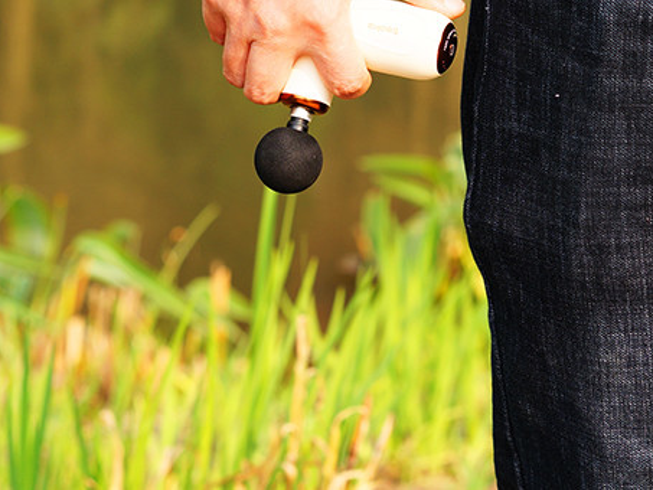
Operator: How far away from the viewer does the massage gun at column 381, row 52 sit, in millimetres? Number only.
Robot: 1104
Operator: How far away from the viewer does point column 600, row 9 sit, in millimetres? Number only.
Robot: 1016
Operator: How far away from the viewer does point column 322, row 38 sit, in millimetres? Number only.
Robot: 1070
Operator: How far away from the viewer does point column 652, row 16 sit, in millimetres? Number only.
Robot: 1013
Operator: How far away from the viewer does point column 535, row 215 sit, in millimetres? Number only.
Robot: 1060
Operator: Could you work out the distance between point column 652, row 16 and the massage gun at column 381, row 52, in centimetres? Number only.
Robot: 16.7
